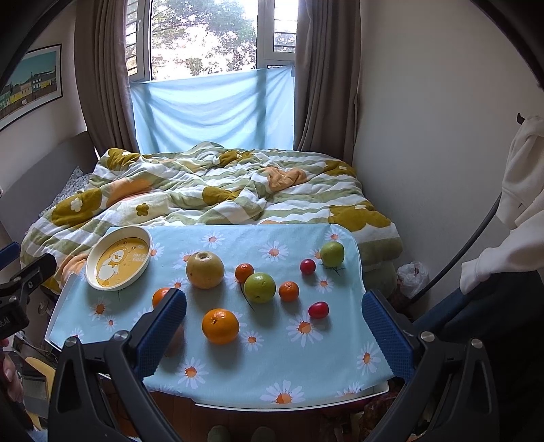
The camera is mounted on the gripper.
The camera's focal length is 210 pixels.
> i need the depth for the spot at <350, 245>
44.6 cm
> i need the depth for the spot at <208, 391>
23.3 cm
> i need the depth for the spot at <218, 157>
119.8 cm
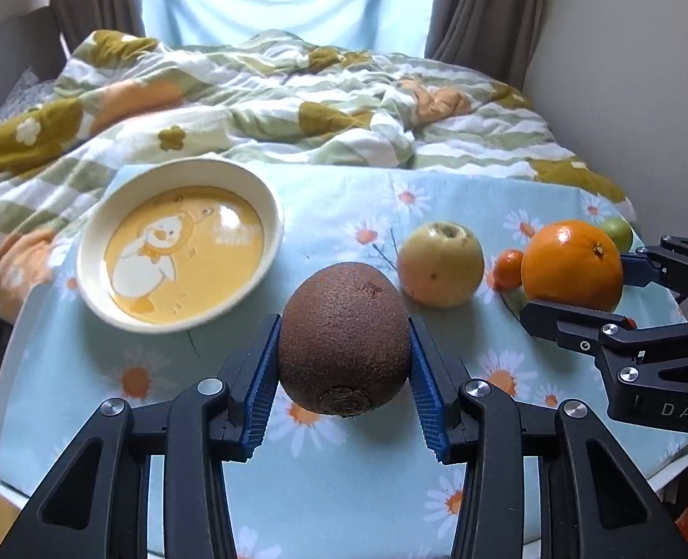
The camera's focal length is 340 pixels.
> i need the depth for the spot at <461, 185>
38.2 cm
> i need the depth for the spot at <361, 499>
19.3 cm
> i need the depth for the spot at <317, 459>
20.8 cm
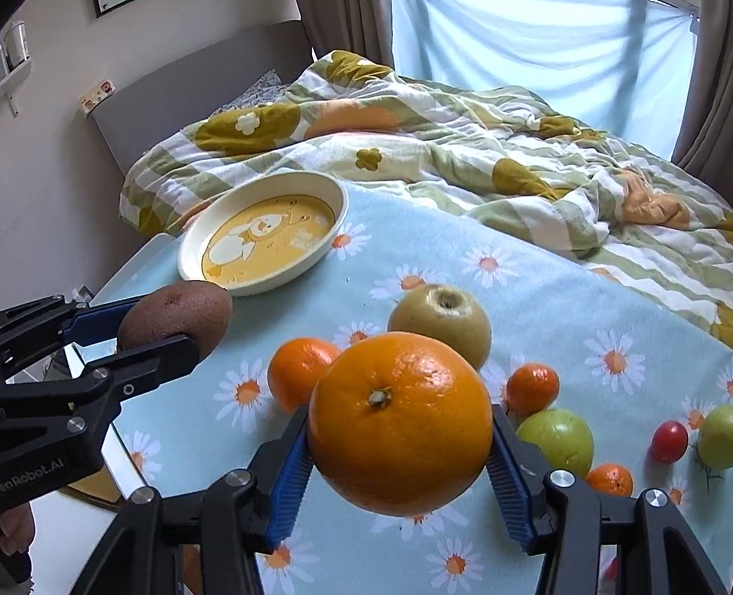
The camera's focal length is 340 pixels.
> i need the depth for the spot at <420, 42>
126.5 cm
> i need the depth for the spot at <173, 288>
14.3 cm
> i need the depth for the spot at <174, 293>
14.0 cm
